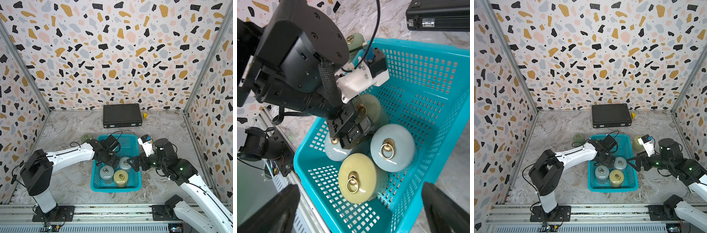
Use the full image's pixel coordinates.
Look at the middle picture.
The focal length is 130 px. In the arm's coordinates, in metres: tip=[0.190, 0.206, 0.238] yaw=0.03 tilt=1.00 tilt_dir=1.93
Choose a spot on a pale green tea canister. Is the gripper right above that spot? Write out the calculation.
Pale green tea canister: pixel (369, 105)
Where the gripper would land: (407, 187)
Error right in the image: about -0.048 m
Error up in the image: about 0.147 m
Image right, in the arm's axes = (cos(yaw), sin(yaw)) = (cos(0.03), sin(0.03)) = (1.000, 0.030)
Image up, in the arm's axes = (-sin(yaw), cos(yaw)) = (-0.030, 1.000)
Move = error right * image right + error up * image up = -0.048 * (1.000, 0.030) + 0.147 * (-0.030, 1.000) = (-0.052, 0.146) m
Target = tip + move = (0.190, 0.206) + (-0.052, 0.146) = (0.138, 0.352) m
Distance to move = sqrt((-0.052)^2 + 0.146^2) = 0.155 m
Lined up (within 0.02 m)? 0.155 >= 0.02, so no
